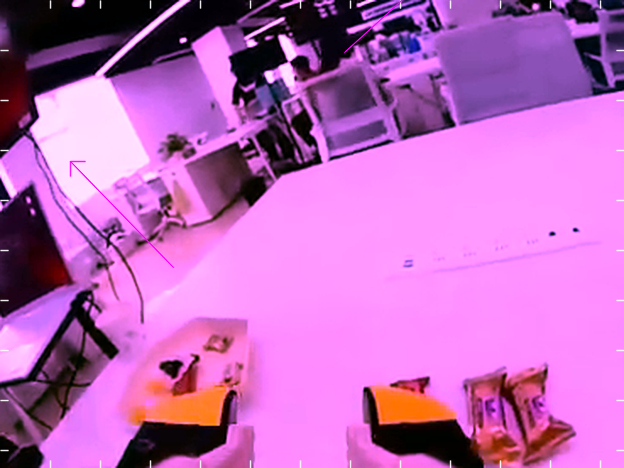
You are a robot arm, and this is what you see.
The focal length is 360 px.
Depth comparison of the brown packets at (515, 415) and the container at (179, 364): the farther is the container.
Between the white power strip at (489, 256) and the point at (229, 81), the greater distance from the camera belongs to the point at (229, 81).
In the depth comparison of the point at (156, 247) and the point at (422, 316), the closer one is the point at (422, 316).
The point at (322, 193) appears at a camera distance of 2.8 feet.
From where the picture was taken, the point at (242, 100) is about 13.8 feet away.
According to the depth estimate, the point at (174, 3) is 11.3 feet from the camera.
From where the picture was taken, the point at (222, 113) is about 20.7 feet away.
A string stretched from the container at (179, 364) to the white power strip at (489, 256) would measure 1.4 feet.
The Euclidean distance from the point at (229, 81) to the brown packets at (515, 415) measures 20.7 feet.
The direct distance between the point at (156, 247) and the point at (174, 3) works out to 9.9 feet.
